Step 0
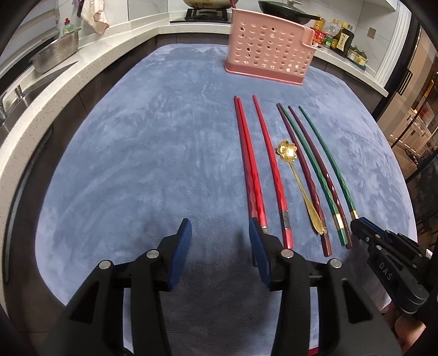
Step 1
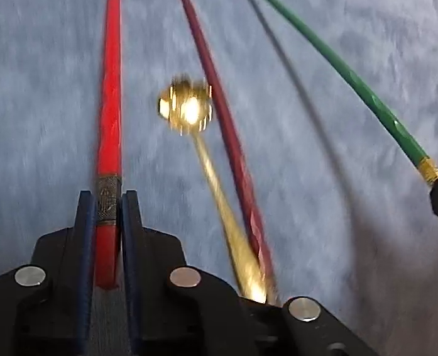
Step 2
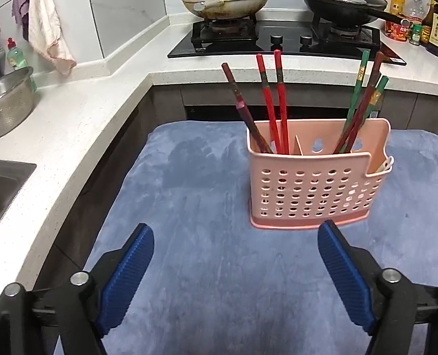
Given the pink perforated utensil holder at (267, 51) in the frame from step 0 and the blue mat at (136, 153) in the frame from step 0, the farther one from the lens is the pink perforated utensil holder.
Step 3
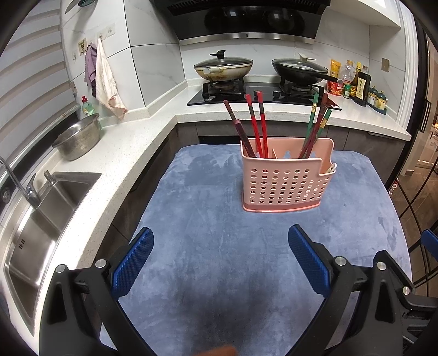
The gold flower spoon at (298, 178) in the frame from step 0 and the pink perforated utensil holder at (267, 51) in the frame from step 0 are 258 mm apart.
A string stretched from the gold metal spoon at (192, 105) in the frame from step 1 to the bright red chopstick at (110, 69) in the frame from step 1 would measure 45 mm.
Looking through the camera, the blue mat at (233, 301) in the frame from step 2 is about 301 mm away.
